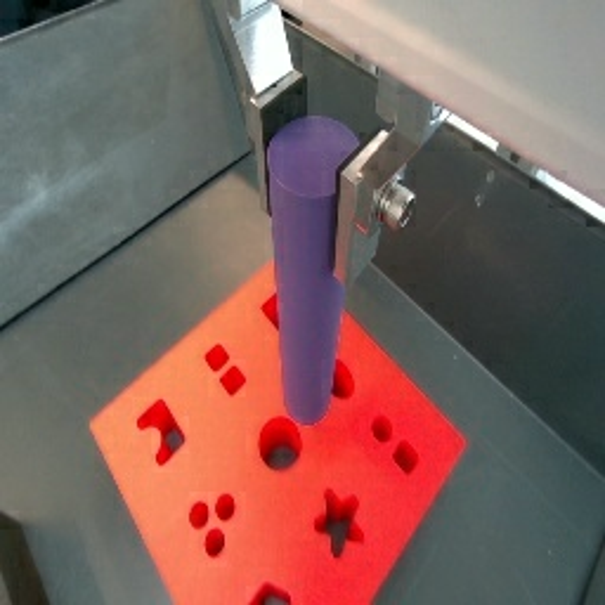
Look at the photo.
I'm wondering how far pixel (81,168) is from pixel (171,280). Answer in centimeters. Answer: 15.3 centimetres
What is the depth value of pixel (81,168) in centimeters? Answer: 45.2 centimetres
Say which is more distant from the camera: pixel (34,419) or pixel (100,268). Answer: pixel (100,268)
